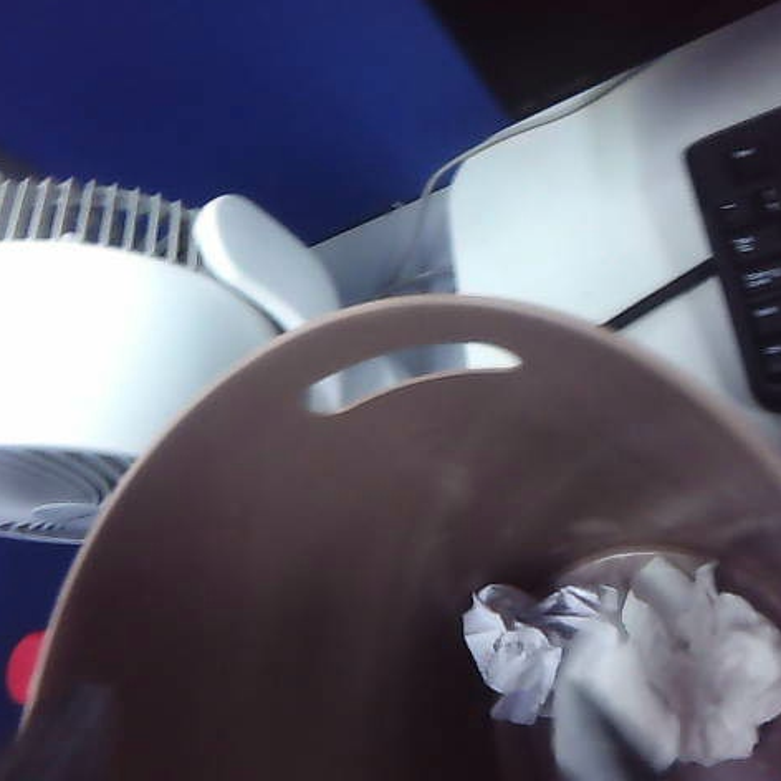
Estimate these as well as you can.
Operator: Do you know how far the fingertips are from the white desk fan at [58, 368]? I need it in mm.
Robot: roughly 265 millimeters
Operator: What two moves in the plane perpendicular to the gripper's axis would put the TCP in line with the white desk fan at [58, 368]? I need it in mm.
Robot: left 138 millimeters; down 68 millimeters
